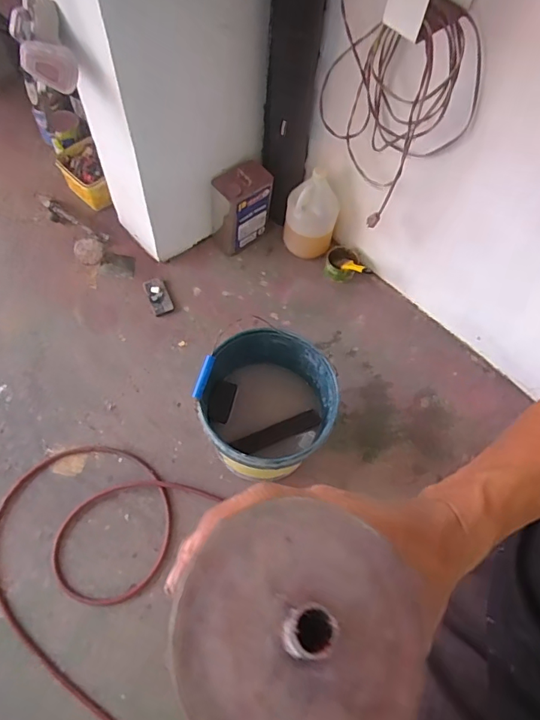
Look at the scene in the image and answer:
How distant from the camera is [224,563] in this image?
0.19 m

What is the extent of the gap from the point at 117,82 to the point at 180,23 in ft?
0.63

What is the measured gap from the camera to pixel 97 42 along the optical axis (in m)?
1.01

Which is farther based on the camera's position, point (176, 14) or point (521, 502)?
point (176, 14)

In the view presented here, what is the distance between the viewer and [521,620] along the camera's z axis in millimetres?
399

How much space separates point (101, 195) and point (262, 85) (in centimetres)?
69.9

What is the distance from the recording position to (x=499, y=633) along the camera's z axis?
420 mm

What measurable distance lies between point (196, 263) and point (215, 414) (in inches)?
25.57

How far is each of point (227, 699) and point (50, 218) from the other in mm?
1768

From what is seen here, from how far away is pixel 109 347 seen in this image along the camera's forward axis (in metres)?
1.43

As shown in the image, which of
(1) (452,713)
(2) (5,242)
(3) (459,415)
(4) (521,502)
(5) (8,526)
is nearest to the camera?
(4) (521,502)

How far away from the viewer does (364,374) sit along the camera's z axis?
141.5cm

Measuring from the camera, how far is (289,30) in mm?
1219

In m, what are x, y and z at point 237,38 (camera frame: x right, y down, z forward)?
(-0.079, -0.795, 1.177)

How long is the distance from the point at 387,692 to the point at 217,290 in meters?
1.40

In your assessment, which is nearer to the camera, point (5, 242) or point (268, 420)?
point (268, 420)

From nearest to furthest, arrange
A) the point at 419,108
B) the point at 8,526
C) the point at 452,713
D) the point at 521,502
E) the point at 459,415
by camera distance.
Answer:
1. the point at 521,502
2. the point at 452,713
3. the point at 419,108
4. the point at 8,526
5. the point at 459,415

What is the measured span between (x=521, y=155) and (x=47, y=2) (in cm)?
112.5

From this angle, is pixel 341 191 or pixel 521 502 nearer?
pixel 521 502

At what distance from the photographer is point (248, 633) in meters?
0.18

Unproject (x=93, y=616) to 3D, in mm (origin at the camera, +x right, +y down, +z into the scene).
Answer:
(-408, 593, 1102)

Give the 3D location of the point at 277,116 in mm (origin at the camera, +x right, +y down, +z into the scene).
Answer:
(23, -732, 1432)

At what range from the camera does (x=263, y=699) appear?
0.17 meters
